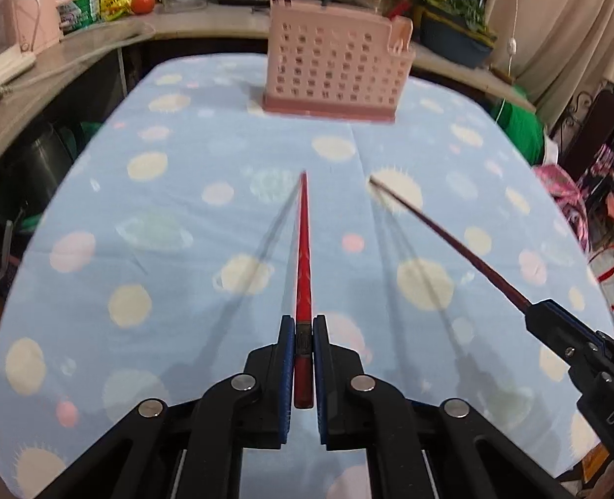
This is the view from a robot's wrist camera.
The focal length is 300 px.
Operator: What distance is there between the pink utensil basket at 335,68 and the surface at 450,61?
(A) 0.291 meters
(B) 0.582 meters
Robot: (B)
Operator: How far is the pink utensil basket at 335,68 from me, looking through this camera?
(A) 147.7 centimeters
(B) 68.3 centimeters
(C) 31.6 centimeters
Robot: (C)
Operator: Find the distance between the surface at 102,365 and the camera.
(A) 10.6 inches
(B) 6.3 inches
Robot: (B)
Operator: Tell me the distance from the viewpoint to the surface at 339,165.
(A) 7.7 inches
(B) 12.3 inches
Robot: (B)
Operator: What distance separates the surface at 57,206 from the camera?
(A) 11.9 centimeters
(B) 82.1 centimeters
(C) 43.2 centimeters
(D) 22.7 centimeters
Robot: (D)
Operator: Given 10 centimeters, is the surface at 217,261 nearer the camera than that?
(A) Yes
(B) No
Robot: (B)
